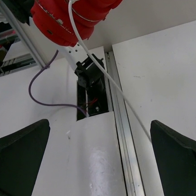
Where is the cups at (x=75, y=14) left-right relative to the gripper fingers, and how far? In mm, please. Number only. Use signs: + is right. -29
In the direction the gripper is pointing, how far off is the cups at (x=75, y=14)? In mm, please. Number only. 115
